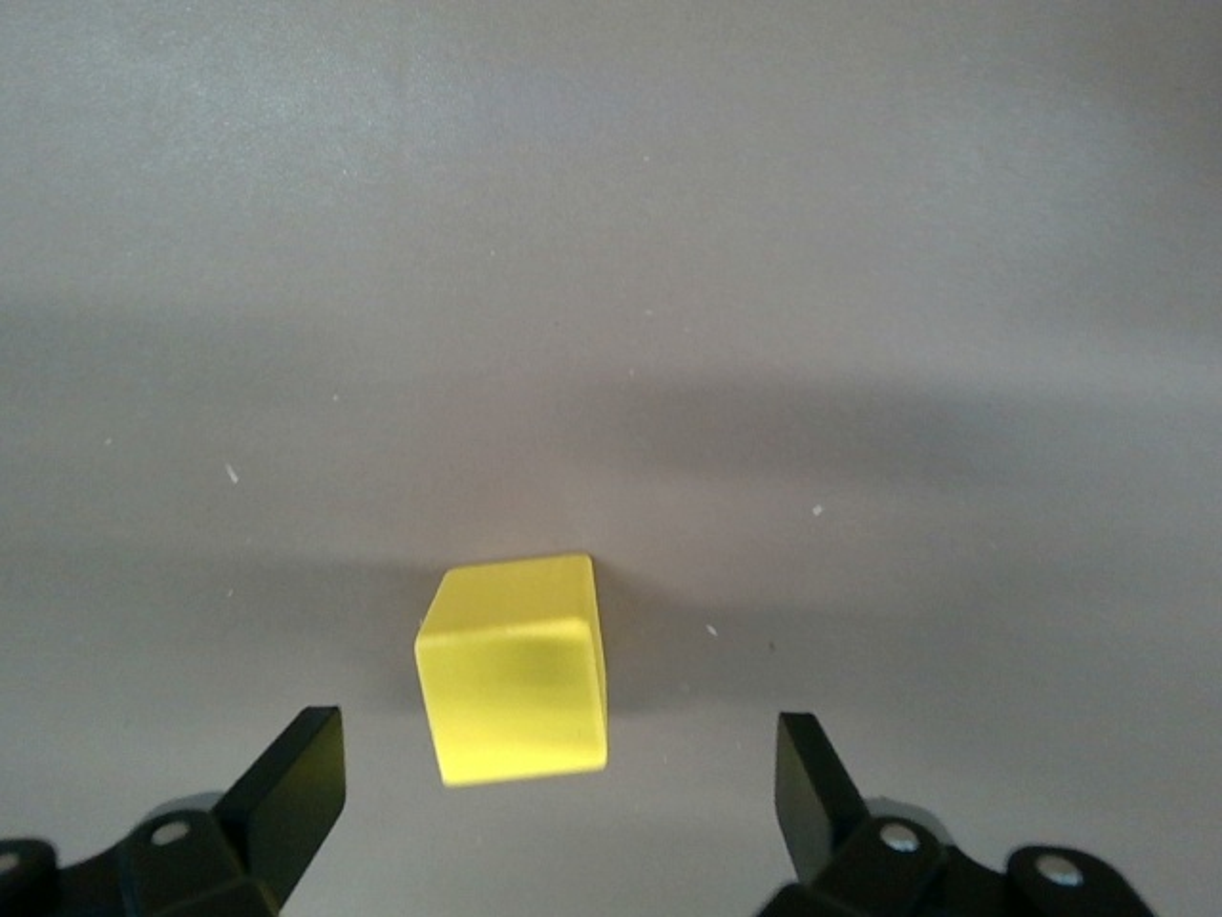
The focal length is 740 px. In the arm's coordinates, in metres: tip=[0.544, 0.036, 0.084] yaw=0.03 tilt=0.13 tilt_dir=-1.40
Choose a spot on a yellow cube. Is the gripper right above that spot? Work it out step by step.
Yellow cube: at (510, 667)
Spot straight below the gripper: (572, 640)
Error right in the picture ≈ -0.018 m
Error up in the picture ≈ -0.008 m
Picture right, in the arm's axes = (cos(yaw), sin(yaw)) = (cos(0.03), sin(0.03)) = (1.000, 0.030)
Picture up, in the arm's axes = (-sin(yaw), cos(yaw)) = (-0.030, 1.000)
Move = error right · picture right + error up · picture up = -0.018 · (1.000, 0.030) + (-0.008) · (-0.030, 1.000) = (-0.018, -0.009) m
Target = tip + move = (0.544, 0.036) + (-0.018, -0.009) = (0.526, 0.027) m
Length of the move = √((-0.018)² + (-0.009)²) = 0.02012 m
Lined up (within 0.02 m)? 0.02012 ≥ 0.02, so no
